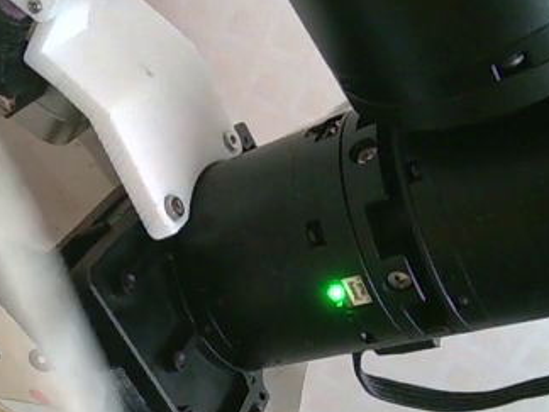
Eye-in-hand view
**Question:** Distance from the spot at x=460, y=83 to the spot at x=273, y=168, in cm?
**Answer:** ~5.4 centimetres

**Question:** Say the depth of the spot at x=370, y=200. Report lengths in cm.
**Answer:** ~13.7 centimetres

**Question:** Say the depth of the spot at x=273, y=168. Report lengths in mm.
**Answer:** ~152 millimetres

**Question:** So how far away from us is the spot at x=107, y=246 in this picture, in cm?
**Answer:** ~14.3 centimetres

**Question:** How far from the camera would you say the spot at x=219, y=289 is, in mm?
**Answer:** ~155 millimetres

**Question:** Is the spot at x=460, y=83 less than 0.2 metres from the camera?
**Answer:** yep

